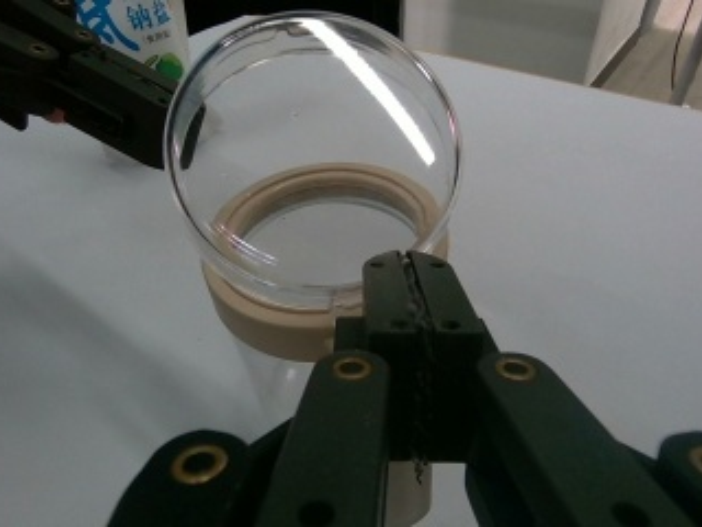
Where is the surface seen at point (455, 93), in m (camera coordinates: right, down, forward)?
(0.094, -0.152, 0.423)

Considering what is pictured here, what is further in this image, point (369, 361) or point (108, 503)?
point (108, 503)

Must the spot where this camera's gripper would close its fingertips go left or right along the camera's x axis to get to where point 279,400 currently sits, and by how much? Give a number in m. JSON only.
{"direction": "left", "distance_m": 0.044}

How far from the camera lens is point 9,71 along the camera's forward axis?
159mm

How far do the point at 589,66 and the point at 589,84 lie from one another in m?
0.090

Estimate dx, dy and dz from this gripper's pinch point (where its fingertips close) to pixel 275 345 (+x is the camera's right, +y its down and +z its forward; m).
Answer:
(-0.032, 0.016, 0.018)

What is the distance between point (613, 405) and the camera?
203 mm

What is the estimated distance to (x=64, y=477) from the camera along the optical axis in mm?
200

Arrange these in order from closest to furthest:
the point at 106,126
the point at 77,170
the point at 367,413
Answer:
the point at 367,413
the point at 106,126
the point at 77,170

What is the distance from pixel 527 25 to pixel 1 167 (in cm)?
159.1

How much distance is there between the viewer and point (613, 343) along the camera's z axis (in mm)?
225

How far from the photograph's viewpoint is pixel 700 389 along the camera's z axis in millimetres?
204

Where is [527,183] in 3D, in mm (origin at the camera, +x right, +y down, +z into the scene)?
(120, -54, 320)

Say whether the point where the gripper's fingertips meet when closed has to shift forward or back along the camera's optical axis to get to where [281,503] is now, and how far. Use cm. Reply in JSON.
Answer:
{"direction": "back", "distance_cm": 6.5}

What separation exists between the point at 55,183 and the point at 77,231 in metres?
0.073

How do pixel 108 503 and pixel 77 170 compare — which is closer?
pixel 108 503

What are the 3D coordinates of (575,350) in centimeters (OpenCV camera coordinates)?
(10.7, 4.1, 22.4)

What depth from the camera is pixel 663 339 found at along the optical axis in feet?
0.734

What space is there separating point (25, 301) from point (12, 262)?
0.043 m

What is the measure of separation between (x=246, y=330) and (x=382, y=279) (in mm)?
57

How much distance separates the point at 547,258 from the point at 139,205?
0.888 feet

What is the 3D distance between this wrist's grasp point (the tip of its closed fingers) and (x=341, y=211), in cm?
7.2

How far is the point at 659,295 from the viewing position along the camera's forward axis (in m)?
0.243

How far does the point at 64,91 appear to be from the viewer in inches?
6.61

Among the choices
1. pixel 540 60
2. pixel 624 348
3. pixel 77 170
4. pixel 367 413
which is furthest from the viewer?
pixel 540 60

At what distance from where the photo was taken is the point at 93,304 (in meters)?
0.272

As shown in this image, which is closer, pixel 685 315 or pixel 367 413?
pixel 367 413
